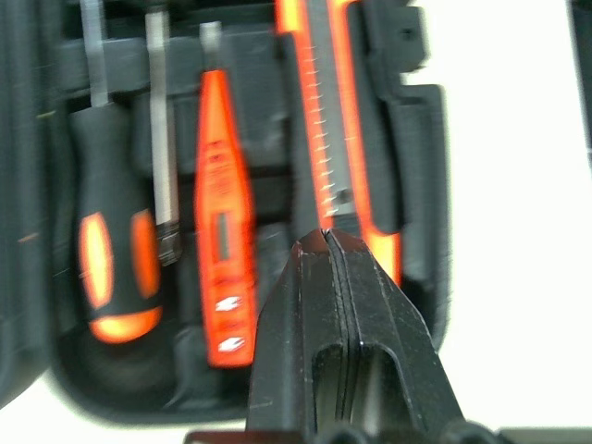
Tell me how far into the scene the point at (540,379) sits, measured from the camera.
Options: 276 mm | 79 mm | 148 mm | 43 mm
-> 148 mm
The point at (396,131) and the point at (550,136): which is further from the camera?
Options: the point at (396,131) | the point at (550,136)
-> the point at (550,136)
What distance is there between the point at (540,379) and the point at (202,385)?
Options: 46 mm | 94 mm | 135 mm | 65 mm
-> 135 mm
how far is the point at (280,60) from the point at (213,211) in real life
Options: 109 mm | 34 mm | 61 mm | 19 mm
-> 61 mm
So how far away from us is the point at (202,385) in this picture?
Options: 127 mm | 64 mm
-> 127 mm
